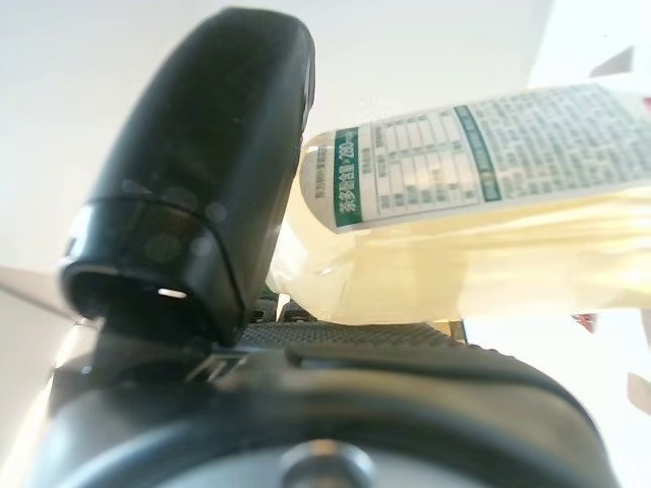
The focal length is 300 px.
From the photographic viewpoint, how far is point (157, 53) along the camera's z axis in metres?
0.215

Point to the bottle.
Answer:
(488, 203)
